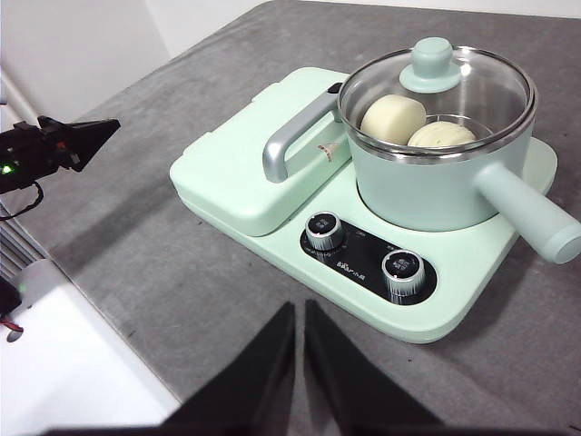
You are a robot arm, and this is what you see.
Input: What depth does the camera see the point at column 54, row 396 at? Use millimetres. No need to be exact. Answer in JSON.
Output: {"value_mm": 405}
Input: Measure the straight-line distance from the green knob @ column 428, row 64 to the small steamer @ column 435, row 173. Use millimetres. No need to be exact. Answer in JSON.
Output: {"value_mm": 84}
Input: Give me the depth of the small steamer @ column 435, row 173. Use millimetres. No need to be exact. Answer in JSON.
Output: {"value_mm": 317}
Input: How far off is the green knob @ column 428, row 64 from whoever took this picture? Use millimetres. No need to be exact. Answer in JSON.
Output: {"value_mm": 314}
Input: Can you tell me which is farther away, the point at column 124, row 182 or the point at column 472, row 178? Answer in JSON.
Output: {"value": "point at column 124, row 182"}
